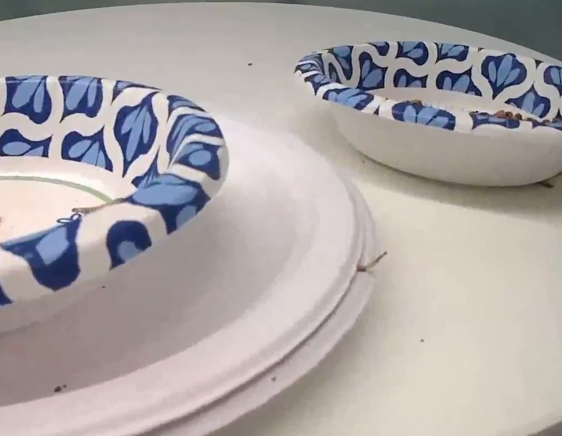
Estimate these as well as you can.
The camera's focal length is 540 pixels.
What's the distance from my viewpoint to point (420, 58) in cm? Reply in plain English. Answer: Depth: 38.5 centimetres.
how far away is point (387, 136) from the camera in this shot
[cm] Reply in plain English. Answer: About 26.3 centimetres from the camera.
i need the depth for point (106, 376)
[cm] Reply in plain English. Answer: Looks like 13.2 centimetres.
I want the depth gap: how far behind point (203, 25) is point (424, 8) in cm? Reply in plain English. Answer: Point (424, 8) sits 21.9 centimetres further back.
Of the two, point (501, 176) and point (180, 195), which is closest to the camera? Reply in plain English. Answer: The closer one is point (180, 195).
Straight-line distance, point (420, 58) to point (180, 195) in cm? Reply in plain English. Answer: 29.8 centimetres or so.
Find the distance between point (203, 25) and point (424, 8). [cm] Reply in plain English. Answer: I get 39.2 centimetres.
